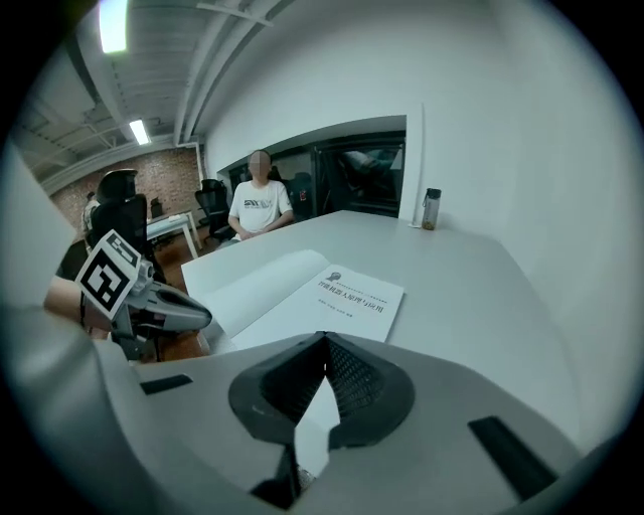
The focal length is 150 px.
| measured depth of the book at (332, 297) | 0.27m |
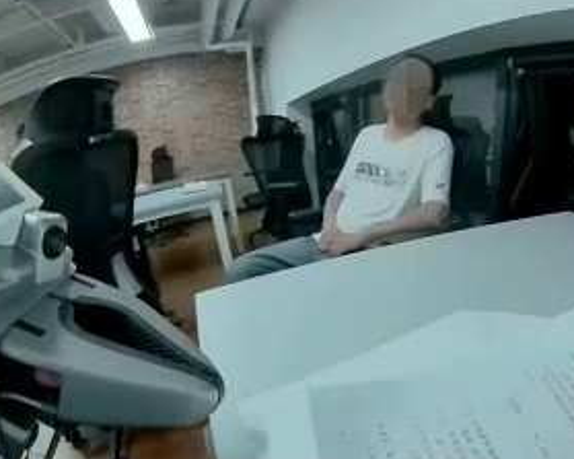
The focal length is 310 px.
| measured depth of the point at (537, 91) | 1.10m |
